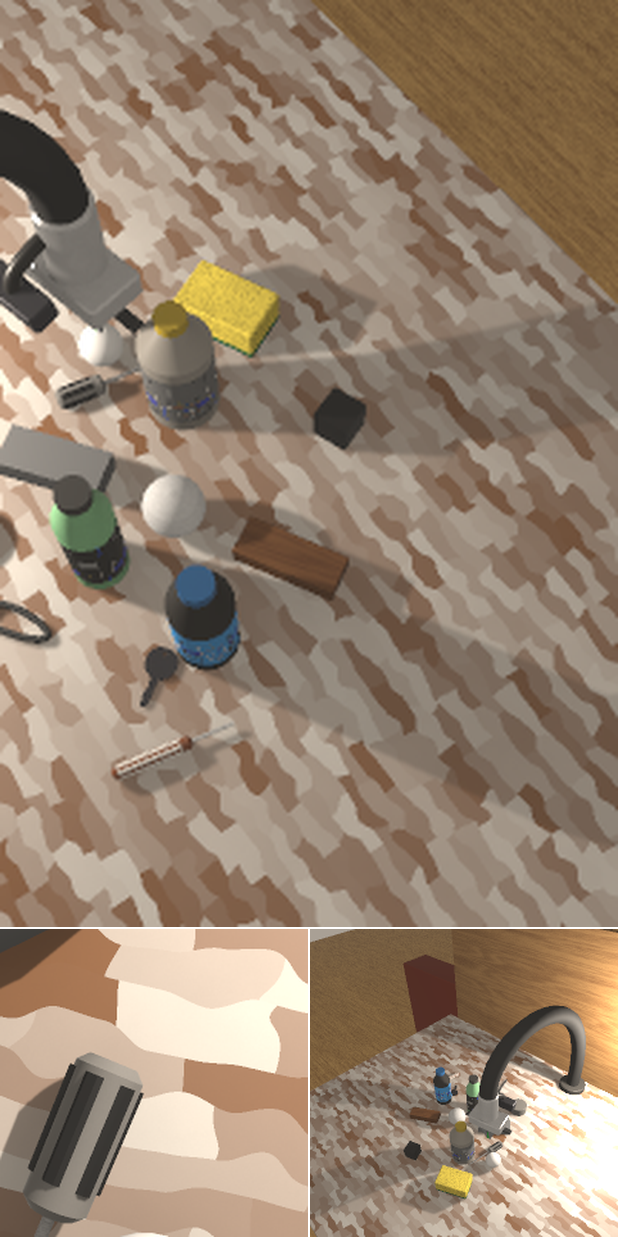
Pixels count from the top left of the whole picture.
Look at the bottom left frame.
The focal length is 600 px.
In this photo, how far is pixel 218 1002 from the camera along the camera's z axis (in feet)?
0.599

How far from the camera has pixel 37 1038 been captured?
0.177 metres

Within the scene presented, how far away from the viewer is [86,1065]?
161 mm

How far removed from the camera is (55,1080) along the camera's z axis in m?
0.178

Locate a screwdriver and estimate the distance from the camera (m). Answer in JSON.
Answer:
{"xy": [69, 1169], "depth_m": 0.159}

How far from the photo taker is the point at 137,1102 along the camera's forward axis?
169 mm
